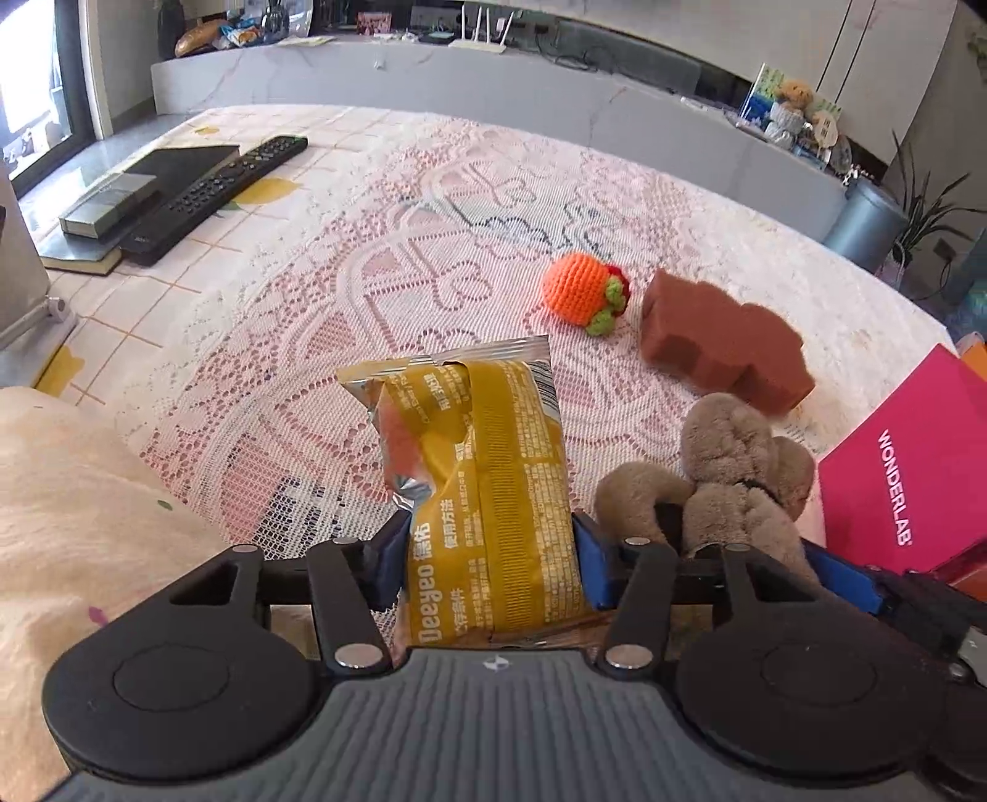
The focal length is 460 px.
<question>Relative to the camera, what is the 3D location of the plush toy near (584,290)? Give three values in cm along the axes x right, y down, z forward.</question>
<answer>(4.9, -6.8, 24.7)</answer>
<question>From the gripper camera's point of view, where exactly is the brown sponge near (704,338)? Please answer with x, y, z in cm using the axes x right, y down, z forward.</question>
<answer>(11.8, -4.2, 23.9)</answer>
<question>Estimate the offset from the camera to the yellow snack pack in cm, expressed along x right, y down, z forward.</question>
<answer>(-0.9, 0.3, 14.0)</answer>
